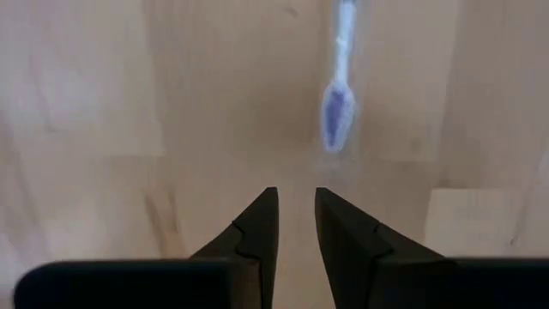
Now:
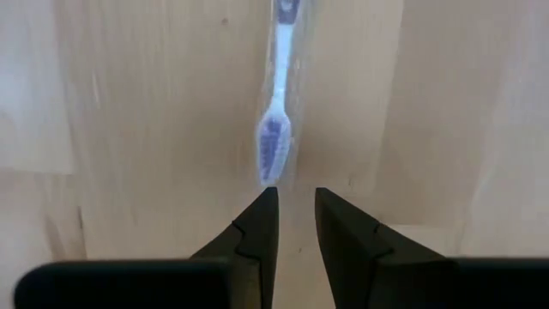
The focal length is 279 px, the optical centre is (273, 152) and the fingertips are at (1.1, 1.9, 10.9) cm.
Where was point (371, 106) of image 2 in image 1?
[431, 73]
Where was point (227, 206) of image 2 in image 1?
[297, 175]
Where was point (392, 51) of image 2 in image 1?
[452, 17]
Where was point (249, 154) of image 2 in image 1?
[315, 124]
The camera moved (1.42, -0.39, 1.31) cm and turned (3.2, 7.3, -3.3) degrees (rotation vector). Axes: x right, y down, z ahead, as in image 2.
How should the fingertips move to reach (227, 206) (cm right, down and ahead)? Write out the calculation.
In image 1: (297, 175)
Lens distortion: small
Corrected for the turn = (297, 175) rotated by (-3.2, -7.3, 3.3) degrees = (260, 191)
Disparity in x = 260 - 227 = 33 px
Pixels from centre = 260 - 273 = -13 px
Depth = (focal length * move right - pixels from centre * move ahead) / disparity = (279 * 1.42 - (-13) * 1.31) / 33 = (396.18 - (-17.03)) / 33 = 413.21 / 33 = 12.5 cm
Right of the camera = (x - centre x) * depth / focal length = (227 - 273) * 12.5 / 279 = -2.1 cm
Down from the camera = (y - centre y) * depth / focal length = (206 - 152) * 12.5 / 279 = 2.4 cm
Offset = (right, down, depth) - fingertips = (-2.1, 2.4, 12.5) - (1.1, 1.9, 10.9) = (-3.2, 0.5, 1.6) cm
Between the fingers? maybe
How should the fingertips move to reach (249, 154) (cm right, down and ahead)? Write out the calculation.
In image 1: (315, 124)
Lens distortion: small
Corrected for the turn = (315, 124) rotated by (-3.2, -7.3, 3.3) degrees = (280, 141)
Disparity in x = 280 - 249 = 31 px
Pixels from centre = 280 - 273 = 7 px
Depth = (focal length * move right - pixels from centre * move ahead) / disparity = (279 * 1.42 - 7 * 1.31) / 31 = (396.18 - 9.17) / 31 = 387.01 / 31 = 12.5 cm
Right of the camera = (x - centre x) * depth / focal length = (249 - 273) * 12.5 / 279 = -1.1 cm
Down from the camera = (y - centre y) * depth / focal length = (154 - 152) * 12.5 / 279 = 0.1 cm
Offset = (right, down, depth) - fingertips = (-1.1, 0.1, 12.5) - (1.1, 1.9, 10.9) = (-2.2, -1.8, 1.6) cm
Between the fingers? no
